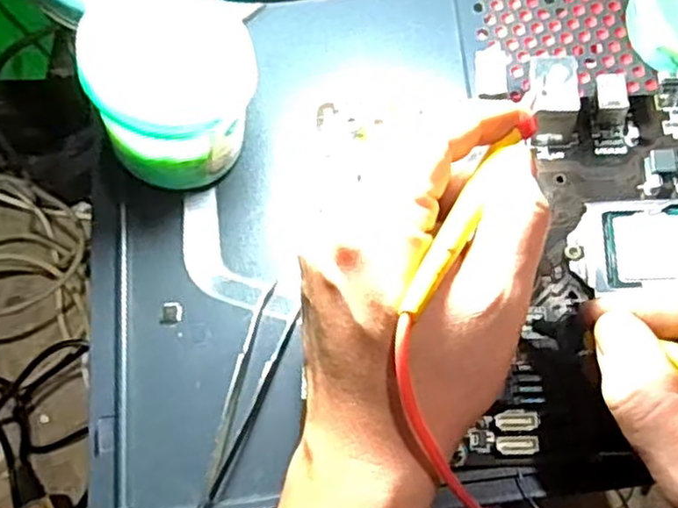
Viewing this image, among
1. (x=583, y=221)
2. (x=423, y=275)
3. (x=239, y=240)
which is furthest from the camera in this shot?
(x=239, y=240)

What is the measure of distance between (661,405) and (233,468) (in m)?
0.17

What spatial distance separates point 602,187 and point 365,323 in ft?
0.50

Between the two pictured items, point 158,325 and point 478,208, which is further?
point 158,325

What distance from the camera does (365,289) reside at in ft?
0.71

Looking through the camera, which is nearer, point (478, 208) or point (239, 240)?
point (478, 208)

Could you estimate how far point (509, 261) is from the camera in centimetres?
22.3

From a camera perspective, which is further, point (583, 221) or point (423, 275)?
point (583, 221)

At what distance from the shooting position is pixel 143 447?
305 mm

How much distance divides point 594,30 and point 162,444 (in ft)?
0.90

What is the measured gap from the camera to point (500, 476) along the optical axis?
0.890 ft

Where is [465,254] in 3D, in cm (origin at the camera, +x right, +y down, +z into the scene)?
(4.2, 0.0, 22.5)

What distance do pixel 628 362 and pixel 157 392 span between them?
0.640 feet

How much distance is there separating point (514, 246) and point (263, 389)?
130 mm

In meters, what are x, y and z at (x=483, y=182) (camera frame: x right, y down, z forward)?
(0.051, -0.025, 0.240)

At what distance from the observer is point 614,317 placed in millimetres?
225

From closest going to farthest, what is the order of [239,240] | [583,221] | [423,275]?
[423,275]
[583,221]
[239,240]

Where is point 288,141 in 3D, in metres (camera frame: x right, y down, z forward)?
(-0.021, -0.052, 0.339)

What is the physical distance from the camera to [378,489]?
0.22 m

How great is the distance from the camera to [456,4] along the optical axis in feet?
1.15

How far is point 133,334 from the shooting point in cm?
32.0

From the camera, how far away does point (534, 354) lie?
28.1 cm

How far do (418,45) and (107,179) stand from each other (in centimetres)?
15.8
